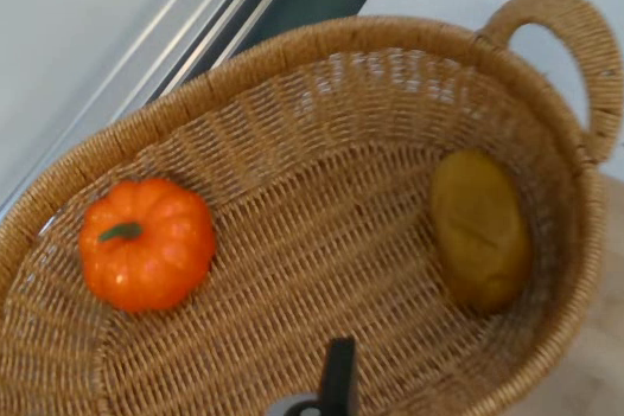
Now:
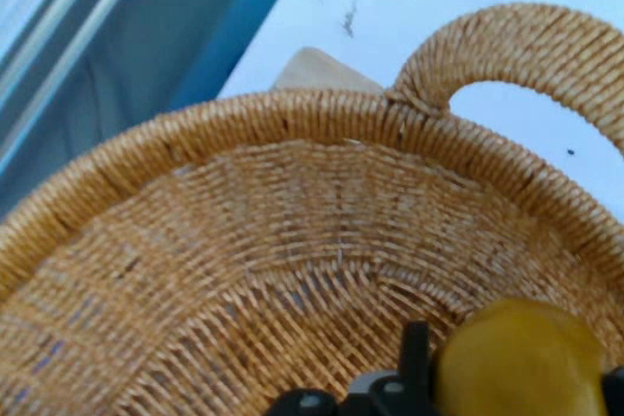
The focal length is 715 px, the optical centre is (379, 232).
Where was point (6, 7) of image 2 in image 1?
[157, 57]
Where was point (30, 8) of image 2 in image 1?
[173, 58]
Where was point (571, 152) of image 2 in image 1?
hidden
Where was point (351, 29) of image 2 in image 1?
hidden
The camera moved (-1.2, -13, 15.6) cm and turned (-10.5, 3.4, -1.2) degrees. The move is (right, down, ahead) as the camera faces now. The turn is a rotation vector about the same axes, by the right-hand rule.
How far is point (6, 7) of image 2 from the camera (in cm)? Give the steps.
Same point in image 1: (157, 57)
Lens distortion: small
With the camera's turn undone = (157, 57) rotated by (10.5, -3.4, 1.2) degrees = (98, -101)
Parallax in y = -101 - 7 = -108 px
Pixels from centre = -101 - 232 = -333 px
Depth = (focal length · move down - pixels from centre · move ahead) / parallax = (715 · (-13) - (-333) · 15.6) / (-108) = (-9295 - (-5194.8)) / (-108) = -4100.2 / (-108) = 38.0 cm
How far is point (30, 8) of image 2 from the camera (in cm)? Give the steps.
Same point in image 1: (173, 58)
Lens distortion: small
With the camera's turn undone = (173, 58) rotated by (10.5, -3.4, 1.2) degrees = (116, -99)
Parallax in y = -99 - 8 = -107 px
Pixels from centre = -99 - 232 = -331 px
Depth = (focal length · move down - pixels from centre · move ahead) / parallax = (715 · (-13) - (-331) · 15.6) / (-107) = (-9295 - (-5163.6)) / (-107) = -4131.4 / (-107) = 38.6 cm
